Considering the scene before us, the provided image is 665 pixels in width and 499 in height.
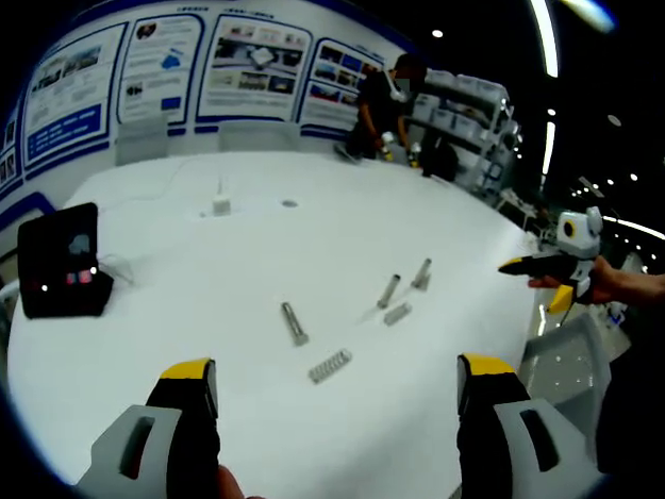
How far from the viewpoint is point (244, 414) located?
0.158m

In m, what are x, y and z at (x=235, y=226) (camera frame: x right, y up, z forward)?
(-0.187, 0.046, 0.407)

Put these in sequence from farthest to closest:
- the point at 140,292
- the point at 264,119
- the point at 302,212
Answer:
the point at 264,119, the point at 302,212, the point at 140,292

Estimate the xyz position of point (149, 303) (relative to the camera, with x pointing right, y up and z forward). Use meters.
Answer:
(-0.239, -0.069, 0.217)

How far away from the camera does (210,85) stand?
1.325 meters

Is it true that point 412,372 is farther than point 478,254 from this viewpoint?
No

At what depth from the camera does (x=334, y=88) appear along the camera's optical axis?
6.577ft

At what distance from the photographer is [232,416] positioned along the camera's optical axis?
0.153m

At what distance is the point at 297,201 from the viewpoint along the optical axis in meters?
0.556

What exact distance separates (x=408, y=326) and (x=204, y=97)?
213.7cm

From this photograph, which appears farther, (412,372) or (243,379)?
(412,372)

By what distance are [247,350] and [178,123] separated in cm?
206.2

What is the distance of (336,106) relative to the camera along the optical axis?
85.65 inches

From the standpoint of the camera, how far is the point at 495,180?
3.075 meters

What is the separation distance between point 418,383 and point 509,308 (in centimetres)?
35.3

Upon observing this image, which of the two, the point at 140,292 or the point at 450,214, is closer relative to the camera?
the point at 140,292

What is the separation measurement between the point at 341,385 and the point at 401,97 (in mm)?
1664

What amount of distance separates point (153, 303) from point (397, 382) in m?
0.321

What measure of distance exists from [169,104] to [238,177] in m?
1.563

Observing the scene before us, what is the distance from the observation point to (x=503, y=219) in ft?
4.048

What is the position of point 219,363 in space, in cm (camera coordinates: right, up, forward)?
(-11.9, -11.9, 19.4)

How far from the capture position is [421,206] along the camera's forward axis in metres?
0.798

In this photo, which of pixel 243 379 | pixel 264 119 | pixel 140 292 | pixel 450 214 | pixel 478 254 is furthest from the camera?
pixel 264 119
